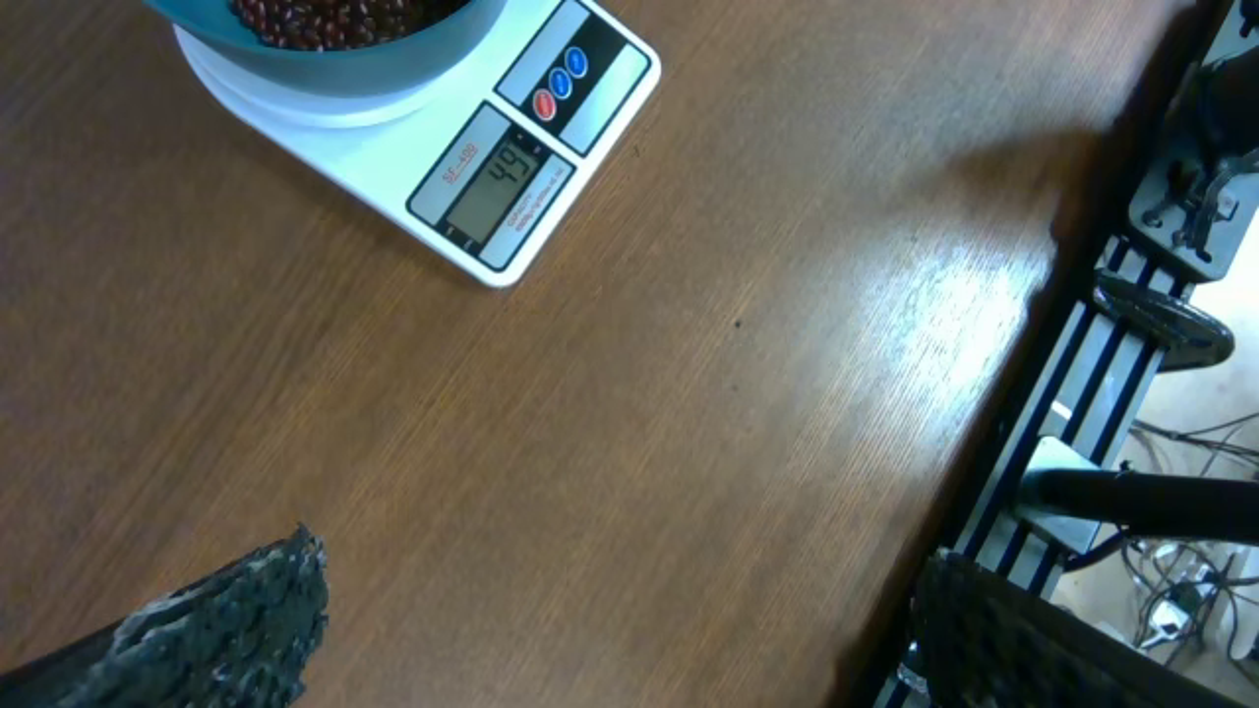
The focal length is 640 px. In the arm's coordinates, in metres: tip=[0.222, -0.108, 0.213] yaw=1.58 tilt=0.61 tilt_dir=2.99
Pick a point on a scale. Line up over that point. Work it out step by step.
Scale: at (516, 168)
Going straight down, the gripper lands at: (575, 486)
Gap right in the image: about -0.034 m
Gap up in the image: about 0.155 m
Image right, in the arm's axes = (cos(yaw), sin(yaw)) = (cos(1.58), sin(1.58)) = (-0.009, 1.000)
Image up, in the arm's axes = (-sin(yaw), cos(yaw)) = (-1.000, -0.009)
Move = gap right * image right + gap up * image up = -0.034 * (-0.009, 1.000) + 0.155 * (-1.000, -0.009) = (-0.155, -0.035) m
New position = tip + move = (0.222, -0.108) + (-0.155, -0.035) = (0.067, -0.143) m
Distance to move = sqrt((-0.155)^2 + (-0.035)^2) = 0.159 m
Lined up to begin with (within 0.02 m)? 0.159 >= 0.02, so no
